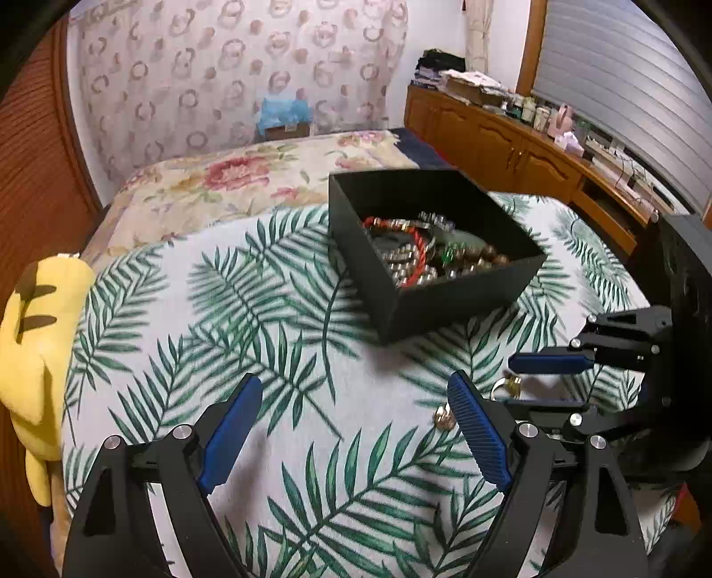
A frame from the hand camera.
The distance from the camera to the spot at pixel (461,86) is 1213 mm.
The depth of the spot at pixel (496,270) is 146 mm.
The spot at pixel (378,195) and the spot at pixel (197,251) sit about 169 mm from each other.
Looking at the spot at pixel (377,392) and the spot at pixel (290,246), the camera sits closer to the spot at pixel (377,392).
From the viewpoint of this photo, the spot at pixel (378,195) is 222 mm away.
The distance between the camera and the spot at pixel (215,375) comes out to 152 mm.
